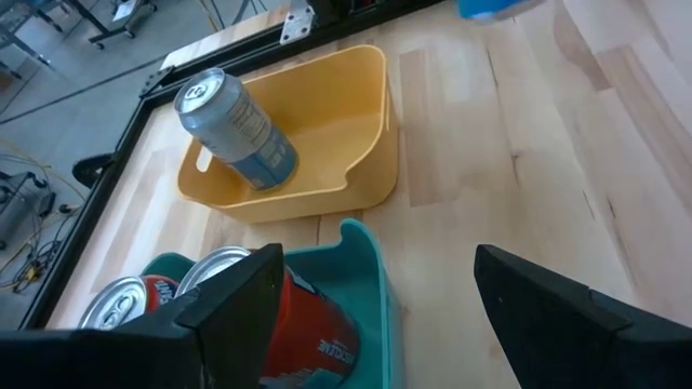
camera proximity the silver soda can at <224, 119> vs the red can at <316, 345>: red can
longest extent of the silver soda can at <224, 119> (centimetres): 12.9
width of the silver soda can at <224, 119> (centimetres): 5.9
